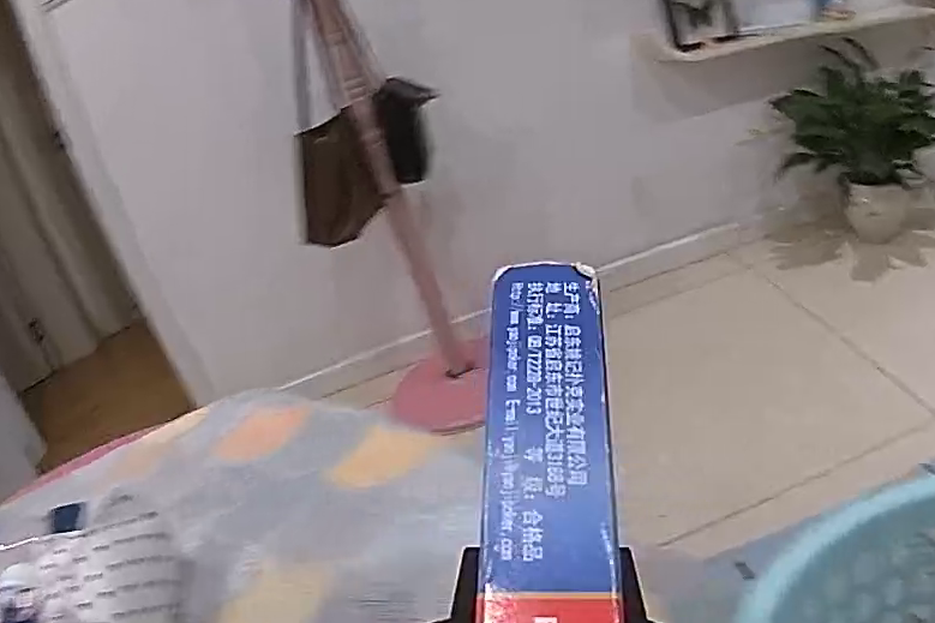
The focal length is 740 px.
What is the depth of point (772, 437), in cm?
137.1
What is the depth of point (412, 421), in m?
1.665
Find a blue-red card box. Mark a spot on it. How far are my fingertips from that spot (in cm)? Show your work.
Where the fingertips would meet: pixel (557, 604), depth ~ 12.9 cm
Blue-red card box: pixel (547, 529), depth ~ 10.2 cm
Forward = object depth - fingertip depth = 10.2 - 12.9 = -2.7 cm
Right of the fingertips ~ -0.2 cm
Down from the fingertips ~ -1.9 cm
Straight-line distance = sqrt(forward**2 + right**2 + down**2) = sqrt((-2.7)**2 + (-0.2)**2 + (-1.9)**2) = 3.3 cm
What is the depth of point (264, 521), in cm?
33.0
